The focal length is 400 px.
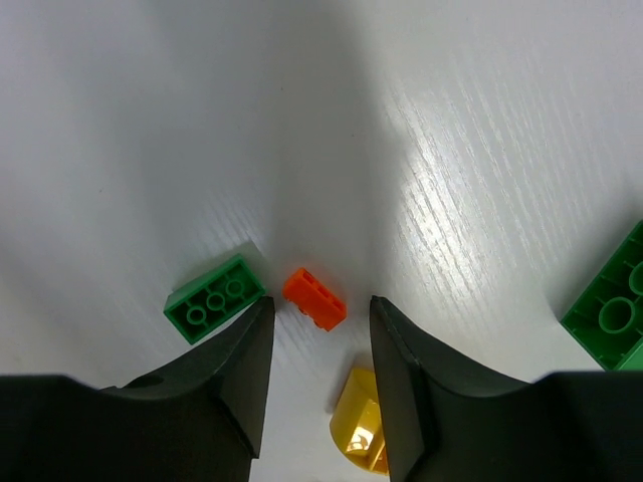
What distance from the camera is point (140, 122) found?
12.6 cm

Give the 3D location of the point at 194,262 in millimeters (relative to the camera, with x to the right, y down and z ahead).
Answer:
(-49, 6, 144)

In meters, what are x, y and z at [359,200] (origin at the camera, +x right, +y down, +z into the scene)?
(0.010, -0.016, 0.135)

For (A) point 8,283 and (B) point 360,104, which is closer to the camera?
(B) point 360,104

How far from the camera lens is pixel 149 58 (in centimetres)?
12.0

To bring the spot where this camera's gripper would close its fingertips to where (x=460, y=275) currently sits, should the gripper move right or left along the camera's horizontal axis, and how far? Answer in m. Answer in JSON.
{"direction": "right", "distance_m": 0.051}

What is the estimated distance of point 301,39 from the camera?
0.117 meters

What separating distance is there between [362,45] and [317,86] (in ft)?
0.058

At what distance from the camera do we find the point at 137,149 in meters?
0.130

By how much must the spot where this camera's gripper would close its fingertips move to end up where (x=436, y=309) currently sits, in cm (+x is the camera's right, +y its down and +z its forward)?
(4.4, 0.3, 0.1)

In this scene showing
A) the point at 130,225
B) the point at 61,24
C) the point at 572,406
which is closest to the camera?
the point at 572,406

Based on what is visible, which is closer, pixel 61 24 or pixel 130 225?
pixel 61 24

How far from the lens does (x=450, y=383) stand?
0.219 feet

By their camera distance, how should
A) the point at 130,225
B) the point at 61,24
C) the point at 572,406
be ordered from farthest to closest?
the point at 130,225
the point at 61,24
the point at 572,406

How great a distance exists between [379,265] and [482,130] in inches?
2.24

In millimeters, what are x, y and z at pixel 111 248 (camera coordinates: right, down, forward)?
(-79, 1, 143)

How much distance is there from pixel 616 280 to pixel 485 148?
6.7 centimetres

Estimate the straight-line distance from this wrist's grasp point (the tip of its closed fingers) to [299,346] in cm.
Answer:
2.2

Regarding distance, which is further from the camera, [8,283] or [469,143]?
[8,283]

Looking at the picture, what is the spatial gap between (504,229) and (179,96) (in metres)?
0.117

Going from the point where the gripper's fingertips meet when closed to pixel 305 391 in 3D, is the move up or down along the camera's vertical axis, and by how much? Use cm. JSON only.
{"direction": "down", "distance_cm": 3.9}

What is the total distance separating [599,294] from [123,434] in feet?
0.507

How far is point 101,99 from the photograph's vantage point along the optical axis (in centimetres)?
12.4

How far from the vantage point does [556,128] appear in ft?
0.411

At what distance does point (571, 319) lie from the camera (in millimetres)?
146

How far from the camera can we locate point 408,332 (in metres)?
0.102

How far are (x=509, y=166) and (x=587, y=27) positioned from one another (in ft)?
0.144
